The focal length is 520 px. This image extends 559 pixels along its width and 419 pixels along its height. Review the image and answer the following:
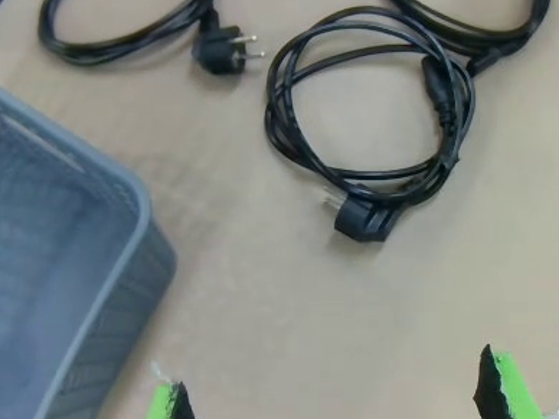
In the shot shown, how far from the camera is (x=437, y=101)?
1.279 ft

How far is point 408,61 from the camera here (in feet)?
1.345

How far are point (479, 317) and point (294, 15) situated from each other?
0.285 metres

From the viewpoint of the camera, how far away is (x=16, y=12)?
1.413 feet

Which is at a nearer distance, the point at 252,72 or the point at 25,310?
the point at 25,310

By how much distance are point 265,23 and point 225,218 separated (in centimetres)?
16.8

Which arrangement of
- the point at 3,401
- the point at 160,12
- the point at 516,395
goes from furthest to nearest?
the point at 160,12, the point at 3,401, the point at 516,395

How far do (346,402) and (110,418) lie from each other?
0.558ft

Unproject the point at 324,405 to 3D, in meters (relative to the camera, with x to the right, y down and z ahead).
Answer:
(0.029, 0.135, 0.342)

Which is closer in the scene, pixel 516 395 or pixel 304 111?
pixel 516 395

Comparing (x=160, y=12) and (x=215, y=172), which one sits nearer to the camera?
(x=215, y=172)

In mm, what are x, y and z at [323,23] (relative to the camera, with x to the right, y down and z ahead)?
(32, -149, 399)

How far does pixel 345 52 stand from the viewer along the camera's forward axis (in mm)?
404

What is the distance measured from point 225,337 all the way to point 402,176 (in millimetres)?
172

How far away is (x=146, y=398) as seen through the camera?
34.5cm

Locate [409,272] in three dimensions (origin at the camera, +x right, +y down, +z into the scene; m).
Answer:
(0.093, 0.045, 0.365)

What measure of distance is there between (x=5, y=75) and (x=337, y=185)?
30.8cm

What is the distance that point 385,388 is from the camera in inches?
13.55

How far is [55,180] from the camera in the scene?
1.264 ft

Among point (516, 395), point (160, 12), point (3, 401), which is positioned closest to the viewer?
point (516, 395)

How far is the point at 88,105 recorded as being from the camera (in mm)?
403

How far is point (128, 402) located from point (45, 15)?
0.333 m

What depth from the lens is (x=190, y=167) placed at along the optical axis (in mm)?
388
